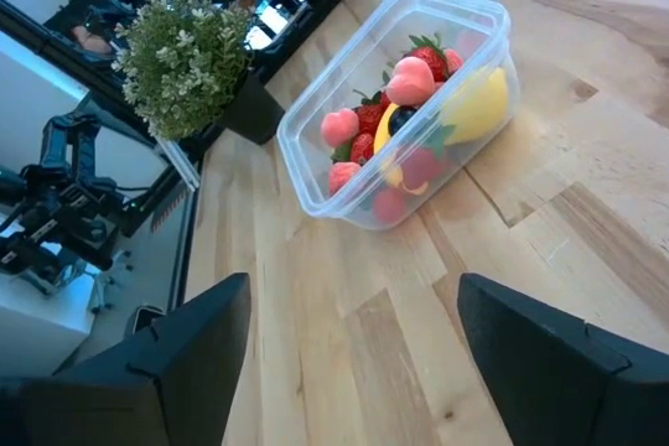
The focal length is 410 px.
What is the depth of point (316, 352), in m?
0.30
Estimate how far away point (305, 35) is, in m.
0.70
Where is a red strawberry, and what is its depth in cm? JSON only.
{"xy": [363, 141], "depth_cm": 33.5}
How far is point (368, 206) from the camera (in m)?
0.27
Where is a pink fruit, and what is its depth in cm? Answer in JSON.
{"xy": [342, 123], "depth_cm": 34.7}
